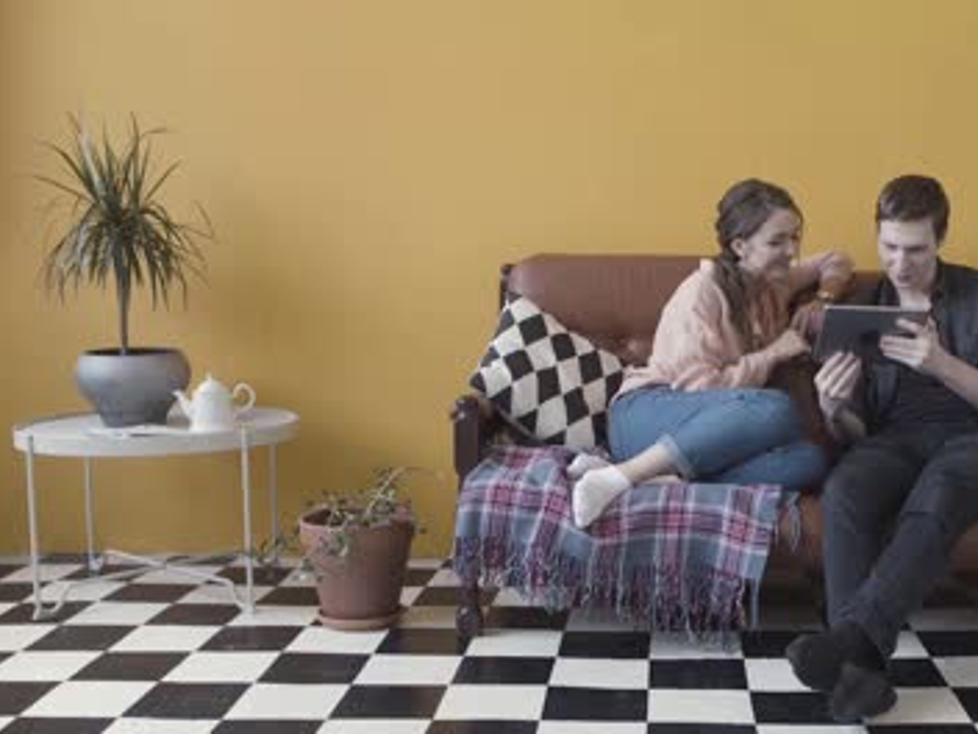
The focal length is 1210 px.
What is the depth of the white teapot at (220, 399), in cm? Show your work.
Edge pixels: (175, 401), (256, 401)
Real size ≈ 20.4 cm
Apparent size = 256 - 175 = 81 px
Depth = focal length * real size / apparent size = 1210 * 20.4 / 81 = 304.7 cm
